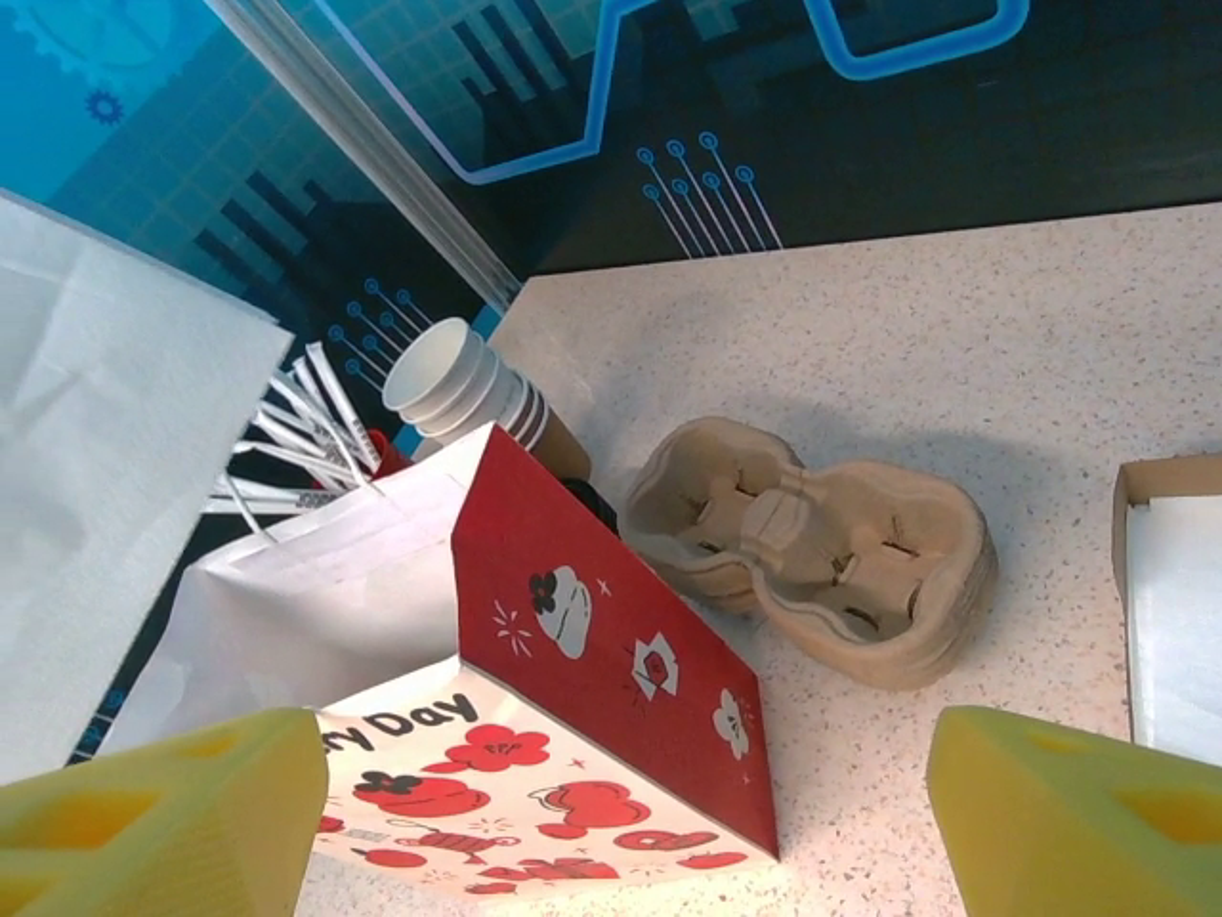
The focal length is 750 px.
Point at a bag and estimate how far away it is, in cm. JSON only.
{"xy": [541, 726], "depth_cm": 27.1}
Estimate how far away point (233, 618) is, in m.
0.394
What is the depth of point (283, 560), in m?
0.381
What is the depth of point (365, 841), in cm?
37.1
